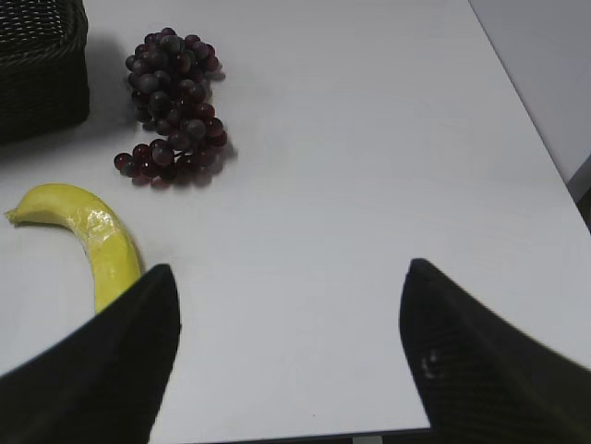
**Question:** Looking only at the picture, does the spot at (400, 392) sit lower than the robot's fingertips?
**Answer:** Yes.

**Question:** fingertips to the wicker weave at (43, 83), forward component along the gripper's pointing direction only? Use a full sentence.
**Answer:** Counting only the direction the gripper points, the wicker weave at (43, 83) is ahead of the jaw tips by 32.1 cm.

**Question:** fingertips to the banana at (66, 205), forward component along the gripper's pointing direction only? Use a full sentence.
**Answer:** Counting only the direction the gripper points, the banana at (66, 205) is ahead of the jaw tips by 24.7 cm.

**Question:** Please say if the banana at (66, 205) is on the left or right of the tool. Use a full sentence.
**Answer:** With the gripper as reference, the banana at (66, 205) sits to the left.

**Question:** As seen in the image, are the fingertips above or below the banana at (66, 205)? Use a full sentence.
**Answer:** In the image, the fingertips are below the banana at (66, 205).

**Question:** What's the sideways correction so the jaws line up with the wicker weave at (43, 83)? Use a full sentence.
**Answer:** Measured left/right from the fingertips, the wicker weave at (43, 83) sits 21.6 cm to the left.

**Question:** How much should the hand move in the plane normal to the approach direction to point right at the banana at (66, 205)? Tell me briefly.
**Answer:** Move 18.1 cm to the left and 8.2 cm down.

